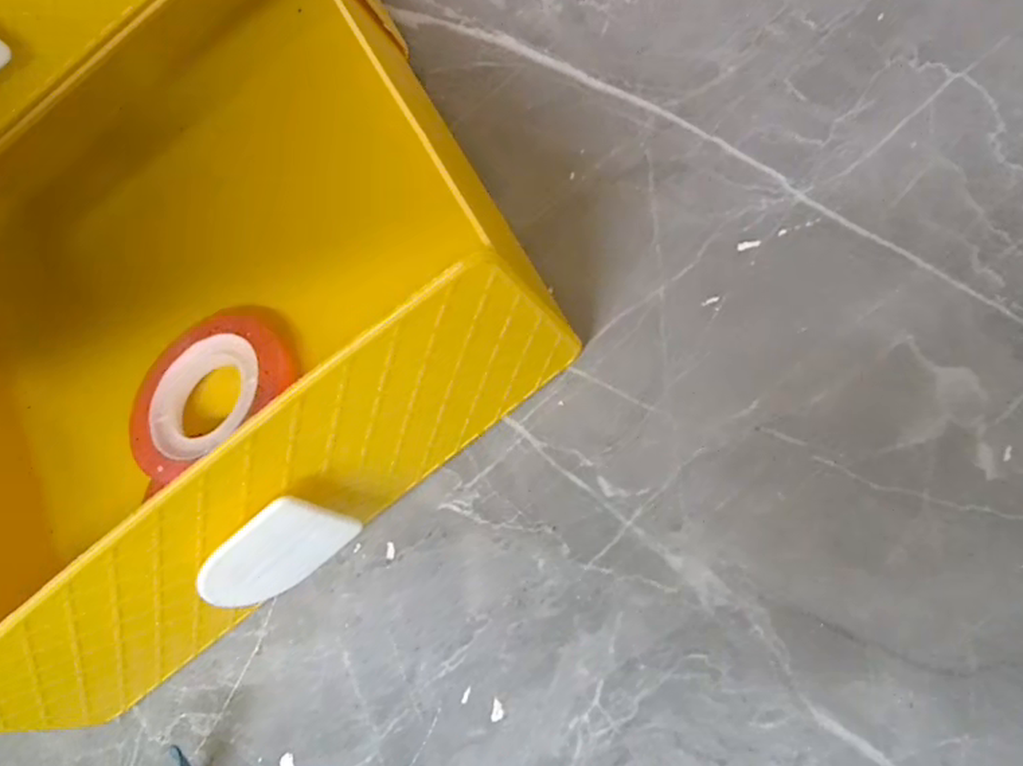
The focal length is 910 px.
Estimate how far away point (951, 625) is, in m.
0.200
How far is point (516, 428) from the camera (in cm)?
25.4
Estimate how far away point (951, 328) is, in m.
0.219
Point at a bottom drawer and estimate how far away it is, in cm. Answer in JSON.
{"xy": [248, 165], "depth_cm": 32.1}
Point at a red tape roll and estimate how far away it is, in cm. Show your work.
Position in the image: (238, 340)
Edge pixels: (132, 449), (278, 324)
Apparent span = sqrt((278 - 132)**2 + (449 - 324)**2) = 192 px
True span ~ 5.7 cm
Distance = focal length * true span / apparent span = 910 * 5.7 / 192 = 27.0 cm
